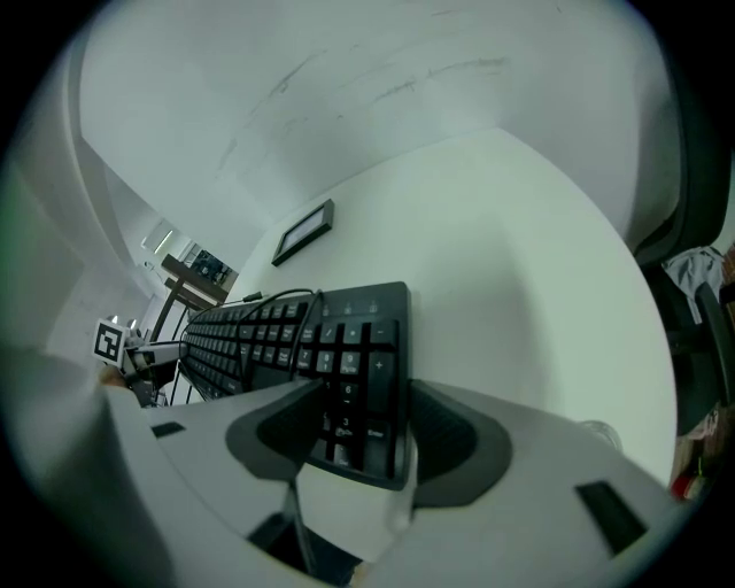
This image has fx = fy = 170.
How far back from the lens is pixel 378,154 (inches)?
13.9 in
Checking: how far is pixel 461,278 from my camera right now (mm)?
134 mm
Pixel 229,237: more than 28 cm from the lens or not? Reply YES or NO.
YES
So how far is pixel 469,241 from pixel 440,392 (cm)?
13.3 cm
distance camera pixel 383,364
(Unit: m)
0.103 m
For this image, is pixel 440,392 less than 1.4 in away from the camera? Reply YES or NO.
NO
